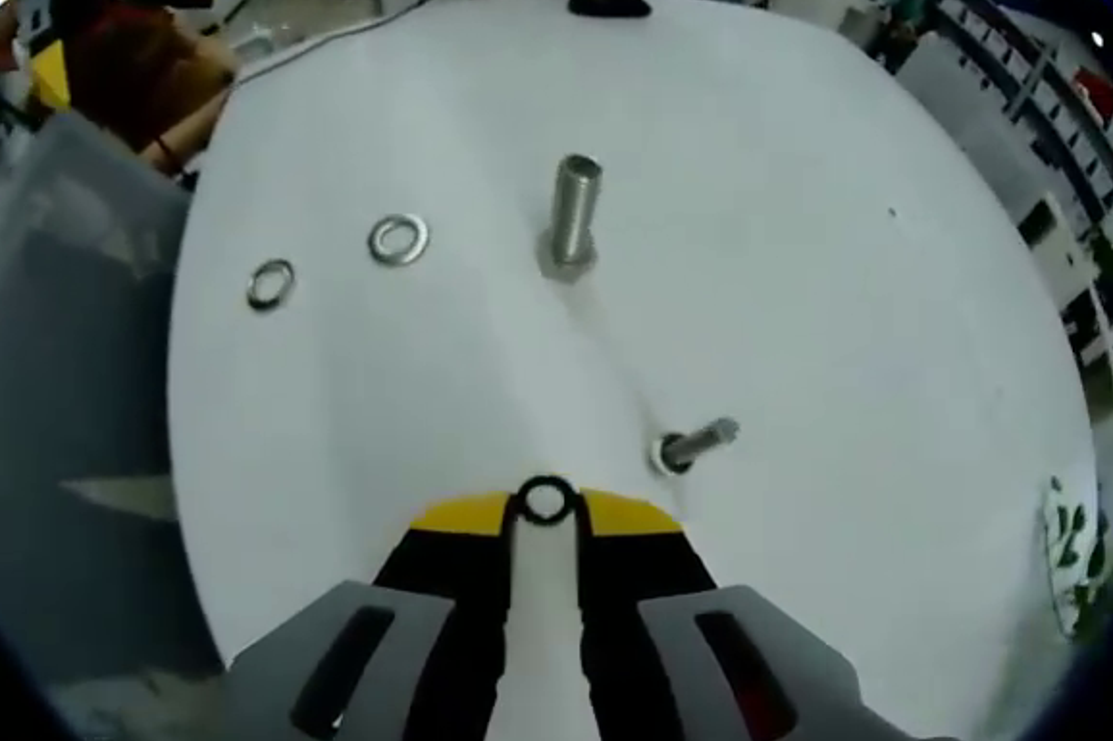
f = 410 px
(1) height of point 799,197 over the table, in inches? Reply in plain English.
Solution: Its height is 0.0 inches.
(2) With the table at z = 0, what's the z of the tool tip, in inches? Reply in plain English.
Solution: The drop is 1.5 inches.
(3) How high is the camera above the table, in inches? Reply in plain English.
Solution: It's 7.0 inches up.
